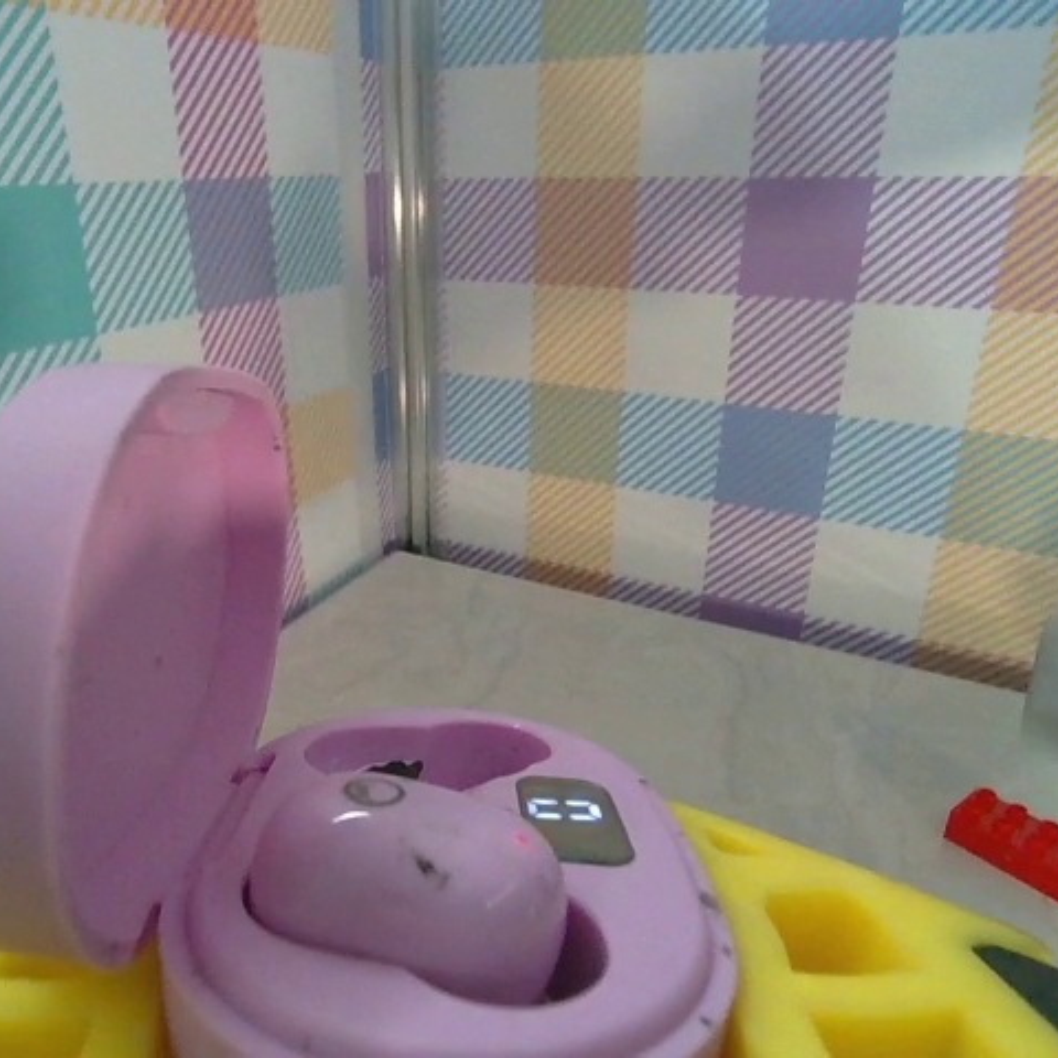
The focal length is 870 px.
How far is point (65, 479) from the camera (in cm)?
5.2
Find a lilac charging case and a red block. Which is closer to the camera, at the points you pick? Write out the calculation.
Lilac charging case: pixel (662, 948), depth ≈ 5.8 cm
Red block: pixel (1026, 845), depth ≈ 44.5 cm
Compare the depths: 5.8 < 44.5
Closer: lilac charging case
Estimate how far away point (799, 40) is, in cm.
61.0
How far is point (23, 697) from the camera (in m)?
0.05
